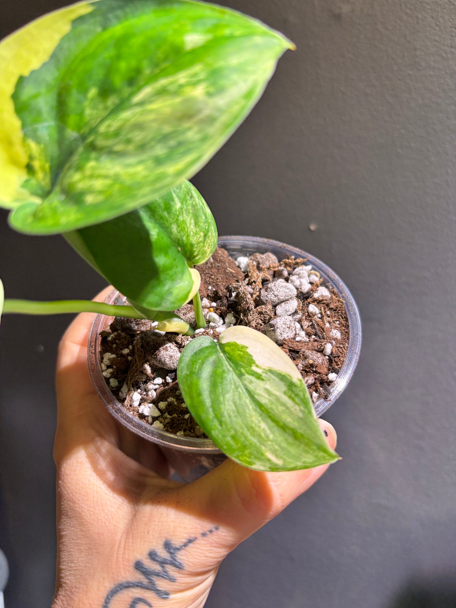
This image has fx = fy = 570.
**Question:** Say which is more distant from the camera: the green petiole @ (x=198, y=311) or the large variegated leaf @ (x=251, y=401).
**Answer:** green petiole

